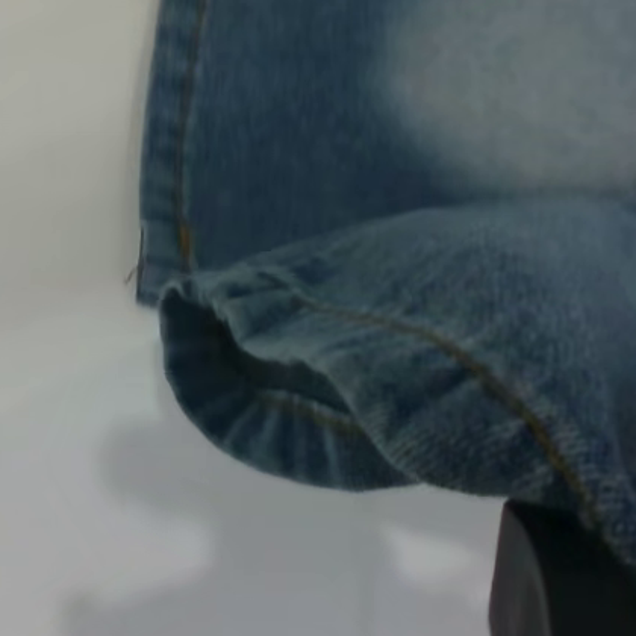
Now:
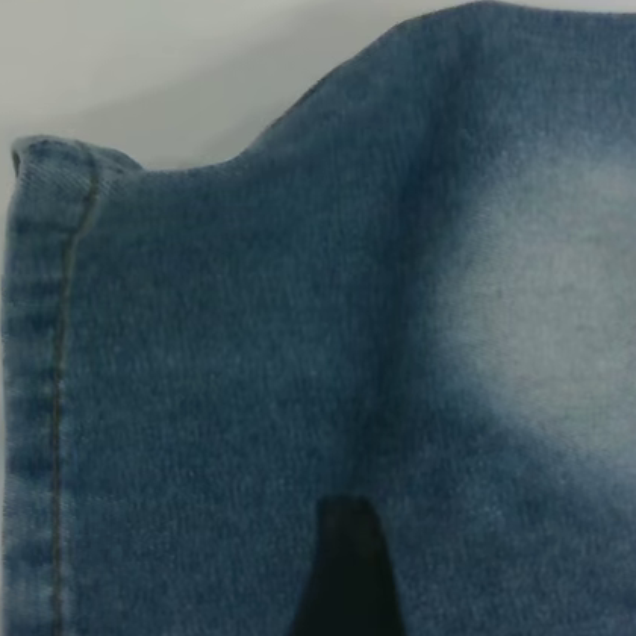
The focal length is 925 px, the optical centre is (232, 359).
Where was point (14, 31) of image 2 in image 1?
out of view
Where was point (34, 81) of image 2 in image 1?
out of view
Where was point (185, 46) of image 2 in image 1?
out of view
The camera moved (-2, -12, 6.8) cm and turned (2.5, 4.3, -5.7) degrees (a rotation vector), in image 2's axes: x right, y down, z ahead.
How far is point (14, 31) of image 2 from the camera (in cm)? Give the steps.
Match in image 1: out of view, so can't triangulate
Depth by eye ≈ 28.9 cm
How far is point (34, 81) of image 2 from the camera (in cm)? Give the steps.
Match in image 1: out of view, so can't triangulate
Depth by eye ≈ 28.6 cm
